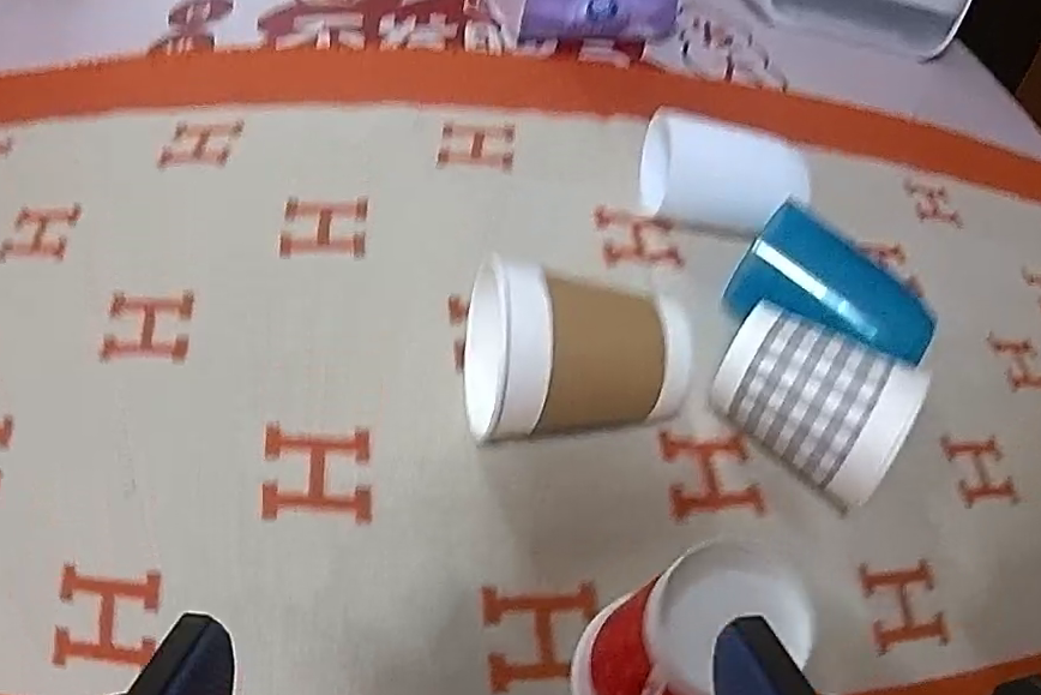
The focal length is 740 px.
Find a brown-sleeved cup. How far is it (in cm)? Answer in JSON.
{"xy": [558, 354], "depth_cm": 28.7}
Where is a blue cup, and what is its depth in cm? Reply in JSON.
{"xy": [798, 268], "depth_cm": 33.6}
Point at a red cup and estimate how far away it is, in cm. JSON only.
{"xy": [645, 658], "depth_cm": 21.5}
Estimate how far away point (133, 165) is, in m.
0.414
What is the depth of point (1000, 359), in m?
0.399
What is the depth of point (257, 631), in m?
0.273
